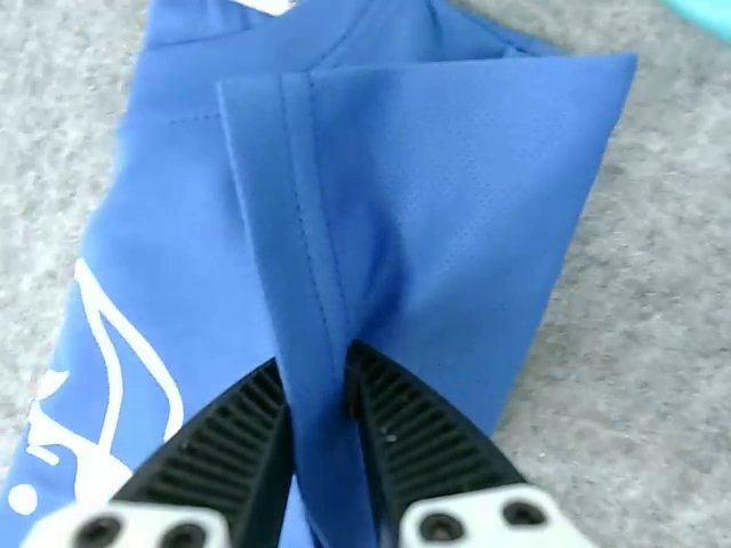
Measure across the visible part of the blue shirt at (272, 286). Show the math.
Real size: about 14.4 cm
Edges: (87, 230), (520, 362)
Size in pixels = sqrt((520 - 87)^2 + (362 - 230)^2) = 453 px
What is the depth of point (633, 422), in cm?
15.2
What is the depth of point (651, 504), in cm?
15.2
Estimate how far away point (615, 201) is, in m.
0.15
